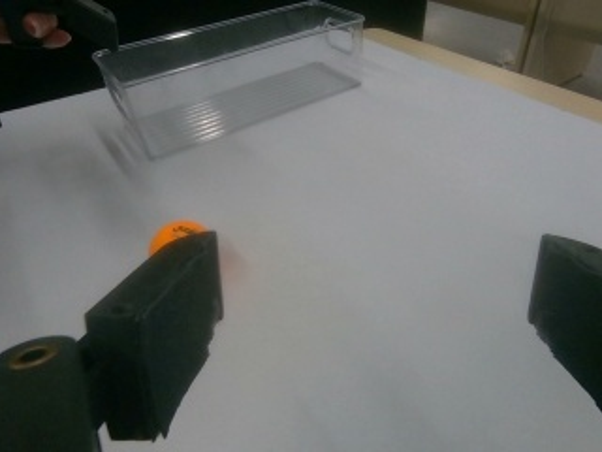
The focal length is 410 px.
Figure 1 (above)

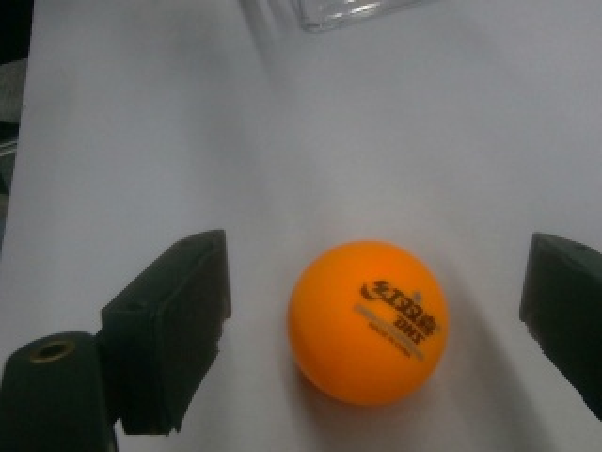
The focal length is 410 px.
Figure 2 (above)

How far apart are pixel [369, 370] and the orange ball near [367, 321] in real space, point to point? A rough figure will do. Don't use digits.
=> eleven millimetres
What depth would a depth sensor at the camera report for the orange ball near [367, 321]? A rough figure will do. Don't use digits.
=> eighty-one millimetres
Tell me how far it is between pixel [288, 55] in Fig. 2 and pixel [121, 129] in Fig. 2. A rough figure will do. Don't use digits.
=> eighty-four millimetres
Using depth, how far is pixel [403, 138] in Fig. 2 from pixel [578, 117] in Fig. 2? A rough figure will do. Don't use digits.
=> sixty-nine millimetres
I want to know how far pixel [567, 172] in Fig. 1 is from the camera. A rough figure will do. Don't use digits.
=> three hundred twenty-one millimetres
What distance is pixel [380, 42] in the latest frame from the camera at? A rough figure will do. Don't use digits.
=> one hundred ninety-three millimetres
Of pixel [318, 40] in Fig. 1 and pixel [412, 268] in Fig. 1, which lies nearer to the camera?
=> pixel [412, 268] in Fig. 1
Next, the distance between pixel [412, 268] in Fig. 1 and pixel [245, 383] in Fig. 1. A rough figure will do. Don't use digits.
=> one hundred twenty-five millimetres
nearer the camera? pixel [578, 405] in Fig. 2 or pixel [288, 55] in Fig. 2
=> pixel [578, 405] in Fig. 2
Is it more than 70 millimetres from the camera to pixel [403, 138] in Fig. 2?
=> yes
